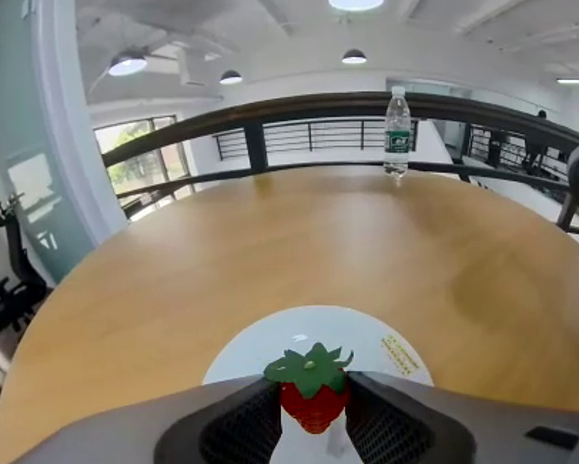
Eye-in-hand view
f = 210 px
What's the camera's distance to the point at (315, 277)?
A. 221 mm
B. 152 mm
A.
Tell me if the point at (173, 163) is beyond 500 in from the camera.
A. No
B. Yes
A.
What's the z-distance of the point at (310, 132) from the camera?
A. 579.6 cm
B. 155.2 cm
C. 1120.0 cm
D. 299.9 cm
A.
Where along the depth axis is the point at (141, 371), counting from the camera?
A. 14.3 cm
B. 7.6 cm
A.
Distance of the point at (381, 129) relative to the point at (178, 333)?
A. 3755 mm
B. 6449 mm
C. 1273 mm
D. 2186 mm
B.
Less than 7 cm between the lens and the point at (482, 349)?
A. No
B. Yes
A.
